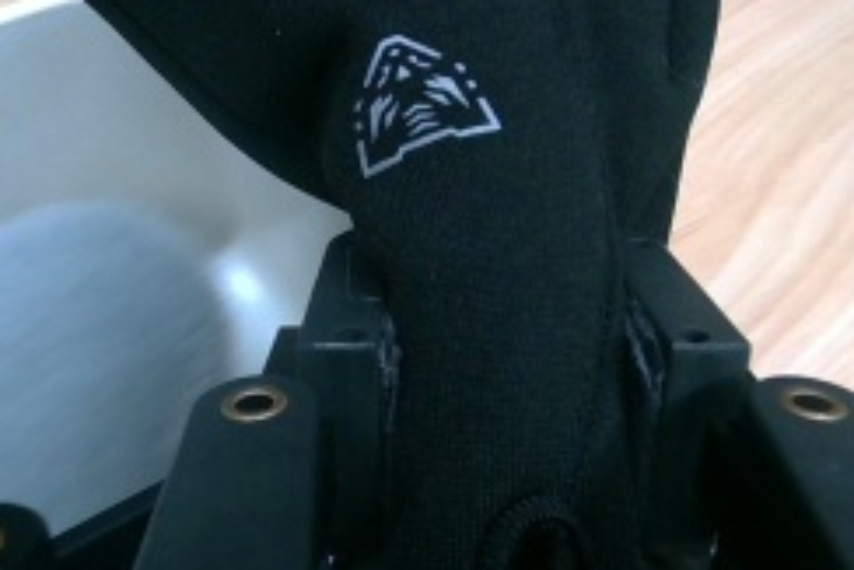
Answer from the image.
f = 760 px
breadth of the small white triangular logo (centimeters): 1.5
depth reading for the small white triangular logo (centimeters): 9.4
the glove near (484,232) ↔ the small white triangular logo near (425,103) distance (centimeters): 1.9
